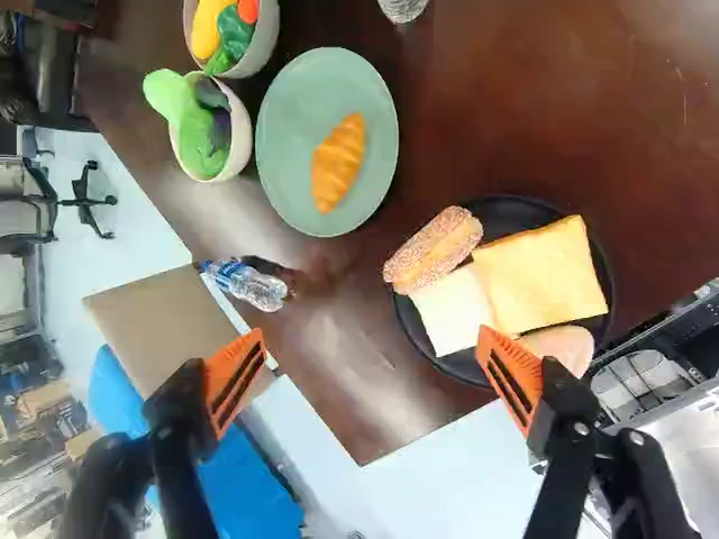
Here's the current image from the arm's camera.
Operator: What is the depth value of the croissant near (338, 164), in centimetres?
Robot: about 36.8 centimetres
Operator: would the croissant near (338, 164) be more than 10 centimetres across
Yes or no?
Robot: no
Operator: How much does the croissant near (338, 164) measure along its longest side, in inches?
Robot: about 5.4 inches
